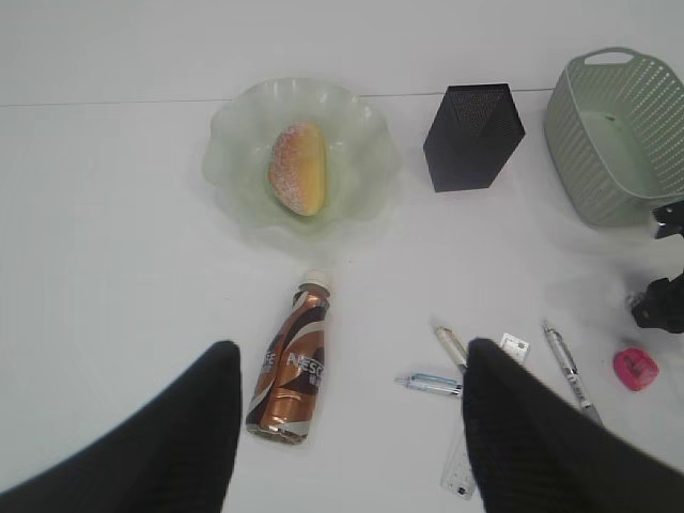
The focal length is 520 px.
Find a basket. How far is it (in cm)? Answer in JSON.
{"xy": [613, 127], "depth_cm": 72.2}
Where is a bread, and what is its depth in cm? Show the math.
Location: (297, 179)
Opposite edges: (297, 123), (297, 213)
Size in the image = 213 - 123 = 90 px
Physical size ≈ 10.4 cm
Depth = focal length × physical size / size in the image = 520 × 10.4 / 90 = 60.1 cm
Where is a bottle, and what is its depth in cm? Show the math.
Location: (283, 401)
Opposite edges: (268, 348), (323, 362)
Size in the image = √((323 - 268)² + (362 - 348)²) = 57 px
Physical size ≈ 5.3 cm
Depth = focal length × physical size / size in the image = 520 × 5.3 / 57 = 48.4 cm
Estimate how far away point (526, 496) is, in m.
0.09
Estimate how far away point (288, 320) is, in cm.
51.4
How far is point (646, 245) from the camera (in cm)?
64.5
